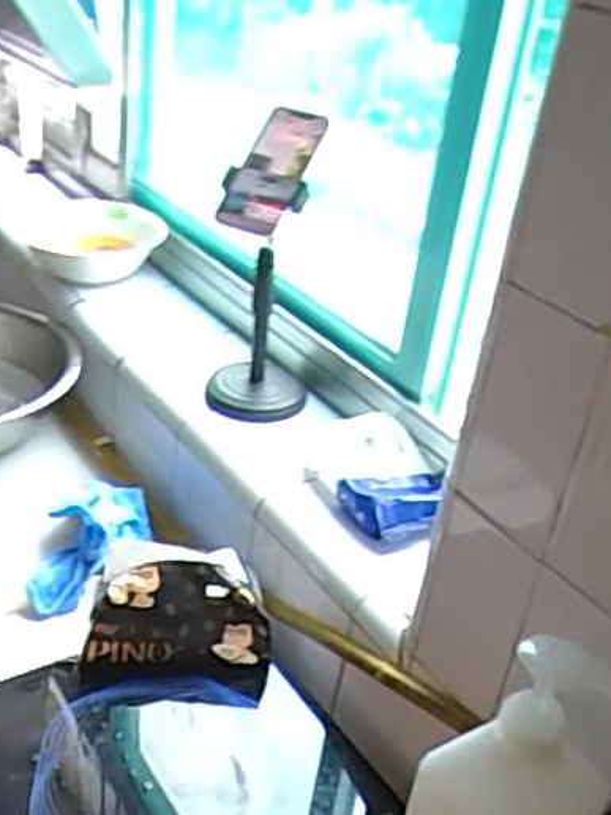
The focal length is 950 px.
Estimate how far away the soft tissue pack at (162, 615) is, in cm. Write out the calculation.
Opposite edges: (82, 648), (271, 647)
Physical size ~ 16.2 cm
Apparent size = sqrt((271 - 82)**2 + (648 - 647)**2) = 189 px
Depth = focal length * physical size / apparent size = 950 * 16.2 / 189 = 81.4 cm
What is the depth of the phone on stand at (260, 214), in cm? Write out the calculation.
Opposite edges: (277, 107), (252, 420)
Physical size ~ 33.2 cm
Apparent size = sqrt((277 - 252)**2 + (420 - 107)**2) = 314 px
Depth = focal length * physical size / apparent size = 950 * 33.2 / 314 = 100.4 cm
